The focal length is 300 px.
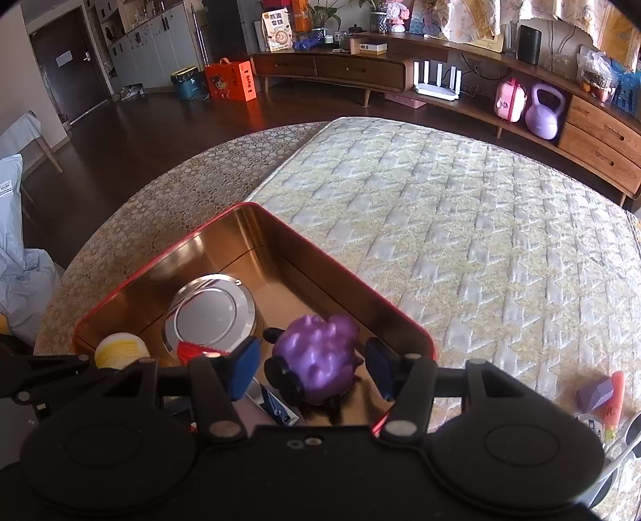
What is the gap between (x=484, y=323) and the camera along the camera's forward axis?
20.6 centimetres

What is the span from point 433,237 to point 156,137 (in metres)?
2.200

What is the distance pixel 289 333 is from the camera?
0.163 meters

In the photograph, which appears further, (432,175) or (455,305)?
(432,175)

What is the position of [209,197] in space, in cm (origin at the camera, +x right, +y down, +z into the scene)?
(-13.1, -9.5, 34.9)

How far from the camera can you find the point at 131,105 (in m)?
2.715

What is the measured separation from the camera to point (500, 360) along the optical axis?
18.5 cm

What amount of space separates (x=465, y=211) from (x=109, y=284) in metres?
0.399

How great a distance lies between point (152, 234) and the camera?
0.323 metres

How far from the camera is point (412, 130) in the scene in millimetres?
371

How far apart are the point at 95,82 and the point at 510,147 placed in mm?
5277

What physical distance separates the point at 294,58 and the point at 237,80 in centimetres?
47.6

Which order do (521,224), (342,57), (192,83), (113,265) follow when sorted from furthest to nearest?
(192,83) → (342,57) → (113,265) → (521,224)

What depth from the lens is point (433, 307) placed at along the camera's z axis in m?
0.220

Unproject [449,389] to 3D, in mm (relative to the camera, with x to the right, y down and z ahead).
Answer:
(42, 36, 80)

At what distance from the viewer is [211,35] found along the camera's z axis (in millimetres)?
1698

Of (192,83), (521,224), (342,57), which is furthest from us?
(192,83)

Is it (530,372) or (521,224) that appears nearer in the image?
(530,372)

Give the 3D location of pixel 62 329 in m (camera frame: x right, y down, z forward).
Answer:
(-0.293, 0.064, 0.250)

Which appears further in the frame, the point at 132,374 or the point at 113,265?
the point at 113,265

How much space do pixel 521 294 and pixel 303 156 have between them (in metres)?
0.299

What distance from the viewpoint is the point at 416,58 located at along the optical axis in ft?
4.015

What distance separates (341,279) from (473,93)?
5.652ft
